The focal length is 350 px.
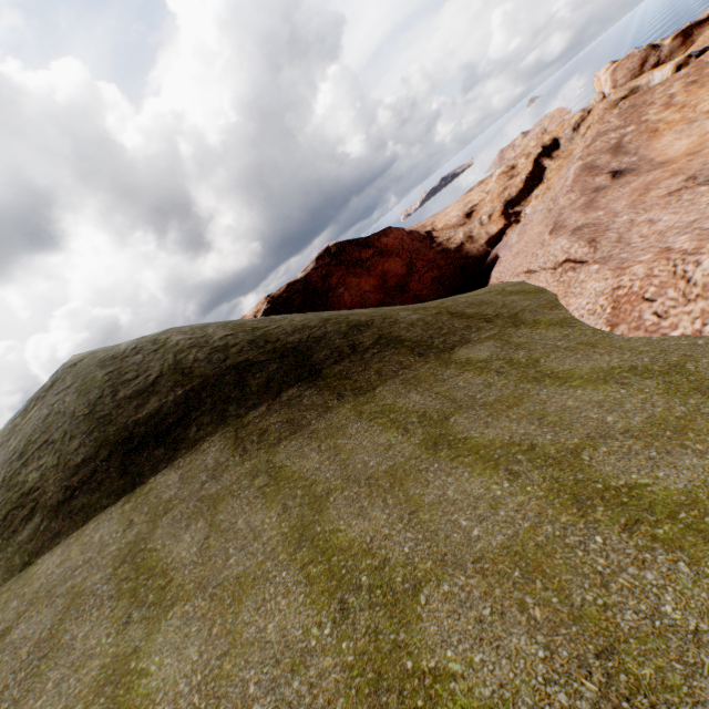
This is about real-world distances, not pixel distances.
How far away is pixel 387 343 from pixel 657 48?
6859cm

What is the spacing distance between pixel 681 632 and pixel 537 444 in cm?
335

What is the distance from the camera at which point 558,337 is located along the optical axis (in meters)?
10.2

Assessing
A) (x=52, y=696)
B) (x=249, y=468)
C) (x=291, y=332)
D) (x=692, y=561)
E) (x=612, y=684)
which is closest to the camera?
(x=612, y=684)

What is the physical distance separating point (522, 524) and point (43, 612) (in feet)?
30.8

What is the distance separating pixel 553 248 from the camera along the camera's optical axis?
49.8ft

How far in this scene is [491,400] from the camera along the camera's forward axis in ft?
27.1

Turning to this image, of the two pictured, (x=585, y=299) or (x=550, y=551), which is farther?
(x=585, y=299)

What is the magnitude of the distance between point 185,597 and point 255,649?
7.65ft

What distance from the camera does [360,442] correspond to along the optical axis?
8.55 meters

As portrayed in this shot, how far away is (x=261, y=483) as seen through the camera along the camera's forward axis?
326 inches

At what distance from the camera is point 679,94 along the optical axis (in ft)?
71.5

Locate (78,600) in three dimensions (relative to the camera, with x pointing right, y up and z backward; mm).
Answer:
(-5510, -4913, -7066)

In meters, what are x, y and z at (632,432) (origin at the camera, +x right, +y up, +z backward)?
(4.21, -1.19, -5.38)

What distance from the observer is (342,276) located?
27172mm

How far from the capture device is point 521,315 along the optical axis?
42.2 feet

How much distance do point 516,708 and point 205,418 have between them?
34.7ft

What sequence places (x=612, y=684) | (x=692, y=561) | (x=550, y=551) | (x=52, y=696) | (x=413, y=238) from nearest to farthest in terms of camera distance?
(x=612, y=684) < (x=692, y=561) < (x=550, y=551) < (x=52, y=696) < (x=413, y=238)

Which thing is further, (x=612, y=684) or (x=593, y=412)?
(x=593, y=412)

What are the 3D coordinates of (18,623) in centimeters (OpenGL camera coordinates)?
(-689, -551, -727)

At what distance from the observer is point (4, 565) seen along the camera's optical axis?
9383 millimetres

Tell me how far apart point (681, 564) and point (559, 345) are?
285 inches

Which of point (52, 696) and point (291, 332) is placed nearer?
point (52, 696)
